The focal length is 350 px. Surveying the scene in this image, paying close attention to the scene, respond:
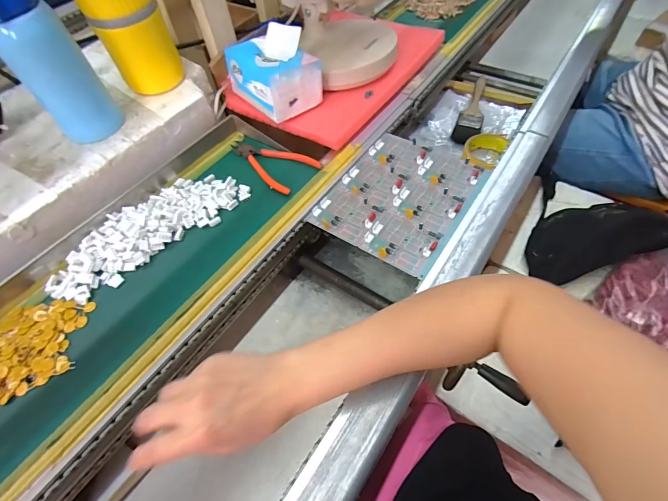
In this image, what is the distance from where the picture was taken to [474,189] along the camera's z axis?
48.6 cm

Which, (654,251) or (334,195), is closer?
(334,195)

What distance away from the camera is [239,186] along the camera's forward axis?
0.49 m

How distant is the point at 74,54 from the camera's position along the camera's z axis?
16.95 inches

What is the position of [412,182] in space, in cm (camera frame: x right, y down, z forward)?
(11.3, -9.7, 50.3)

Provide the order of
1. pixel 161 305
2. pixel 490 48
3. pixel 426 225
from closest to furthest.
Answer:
1. pixel 161 305
2. pixel 426 225
3. pixel 490 48

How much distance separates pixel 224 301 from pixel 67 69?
34.4 centimetres

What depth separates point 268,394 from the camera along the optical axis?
0.28 metres

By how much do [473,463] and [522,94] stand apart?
0.68m

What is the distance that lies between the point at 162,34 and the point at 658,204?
991mm

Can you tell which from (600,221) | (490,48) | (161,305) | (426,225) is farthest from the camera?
(490,48)

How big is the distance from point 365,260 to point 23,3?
1.648 feet

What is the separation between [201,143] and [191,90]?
8.0 cm

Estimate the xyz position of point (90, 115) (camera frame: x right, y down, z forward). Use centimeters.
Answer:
(-33.0, -18.2, 47.4)

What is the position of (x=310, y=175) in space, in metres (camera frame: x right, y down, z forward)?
(-0.033, -0.109, 0.508)

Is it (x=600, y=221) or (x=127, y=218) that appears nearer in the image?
(x=127, y=218)

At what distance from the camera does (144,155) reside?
0.51 metres

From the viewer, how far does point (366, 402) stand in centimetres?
33.3

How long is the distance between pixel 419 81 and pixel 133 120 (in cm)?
47.1

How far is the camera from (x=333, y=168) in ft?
1.69

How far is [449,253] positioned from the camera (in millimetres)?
420

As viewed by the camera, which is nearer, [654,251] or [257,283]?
[257,283]

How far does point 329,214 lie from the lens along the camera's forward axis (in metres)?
0.48
